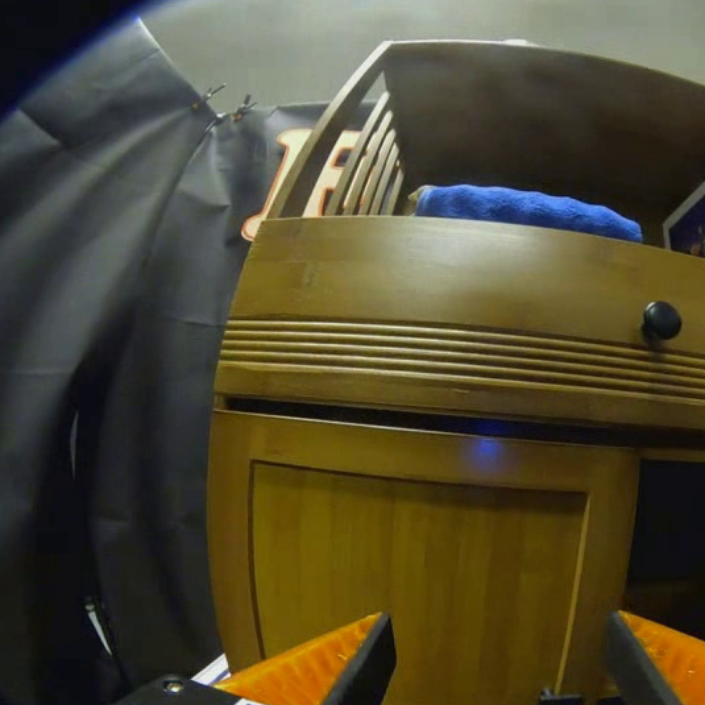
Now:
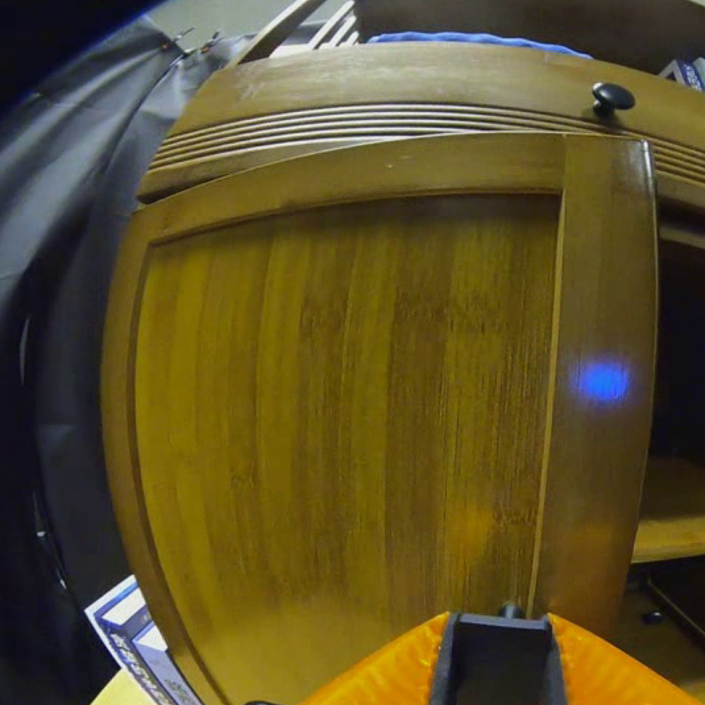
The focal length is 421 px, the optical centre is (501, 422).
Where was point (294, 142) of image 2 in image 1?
[370, 370]
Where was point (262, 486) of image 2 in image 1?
hidden
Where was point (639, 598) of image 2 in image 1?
hidden
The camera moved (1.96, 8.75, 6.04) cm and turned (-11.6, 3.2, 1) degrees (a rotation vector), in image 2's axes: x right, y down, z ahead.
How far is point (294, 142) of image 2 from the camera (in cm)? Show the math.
In image 1: (370, 370)
Lens distortion: too large to triangulate
Depth by eye: about 15.1 cm
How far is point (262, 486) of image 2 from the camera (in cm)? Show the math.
In image 1: hidden, so can't triangulate
Depth by eye: about 16.1 cm
